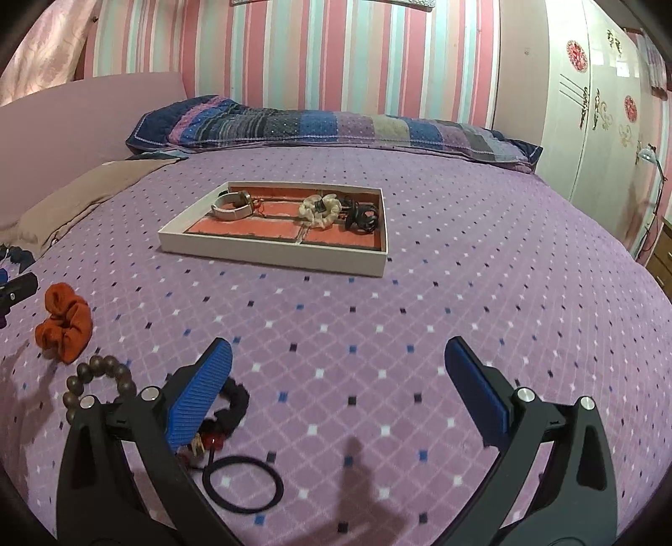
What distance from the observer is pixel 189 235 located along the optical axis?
31.8 centimetres

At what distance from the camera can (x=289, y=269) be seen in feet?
1.050

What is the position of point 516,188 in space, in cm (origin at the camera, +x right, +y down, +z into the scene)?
(68.5, -29.8, 77.6)

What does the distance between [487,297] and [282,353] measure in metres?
0.256

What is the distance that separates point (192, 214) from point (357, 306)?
339 mm

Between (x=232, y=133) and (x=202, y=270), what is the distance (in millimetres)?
985

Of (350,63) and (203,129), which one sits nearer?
(203,129)

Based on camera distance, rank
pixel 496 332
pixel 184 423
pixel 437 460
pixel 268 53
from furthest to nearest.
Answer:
pixel 268 53, pixel 496 332, pixel 437 460, pixel 184 423

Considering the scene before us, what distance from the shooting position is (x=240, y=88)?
1.398 metres

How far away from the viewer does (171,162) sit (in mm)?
835

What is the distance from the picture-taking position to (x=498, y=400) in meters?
0.063

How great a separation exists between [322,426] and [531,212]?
30.06 inches

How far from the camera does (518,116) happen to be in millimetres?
1136

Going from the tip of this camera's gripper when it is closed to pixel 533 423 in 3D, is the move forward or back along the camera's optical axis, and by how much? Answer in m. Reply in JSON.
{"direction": "back", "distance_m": 0.081}

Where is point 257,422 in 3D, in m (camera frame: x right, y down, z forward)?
(-0.058, 0.115, 0.163)

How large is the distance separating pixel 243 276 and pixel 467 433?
0.946ft

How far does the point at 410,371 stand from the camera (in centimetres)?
20.7

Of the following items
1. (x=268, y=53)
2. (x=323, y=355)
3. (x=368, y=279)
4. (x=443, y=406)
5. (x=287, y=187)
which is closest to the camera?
(x=443, y=406)

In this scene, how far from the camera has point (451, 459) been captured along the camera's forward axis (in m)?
0.137

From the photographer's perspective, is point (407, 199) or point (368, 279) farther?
point (407, 199)

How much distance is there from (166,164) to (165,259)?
2.513ft

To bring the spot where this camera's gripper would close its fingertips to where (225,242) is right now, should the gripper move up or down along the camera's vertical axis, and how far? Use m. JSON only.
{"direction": "up", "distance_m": 0.069}

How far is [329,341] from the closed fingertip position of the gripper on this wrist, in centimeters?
10.9

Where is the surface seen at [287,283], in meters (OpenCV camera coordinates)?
(-0.055, 0.018, 0.299)

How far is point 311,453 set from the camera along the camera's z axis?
5.77 inches

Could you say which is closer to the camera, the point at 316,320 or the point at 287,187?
the point at 316,320

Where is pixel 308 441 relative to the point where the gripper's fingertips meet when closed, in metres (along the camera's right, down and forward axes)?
(-0.020, 0.088, 0.025)
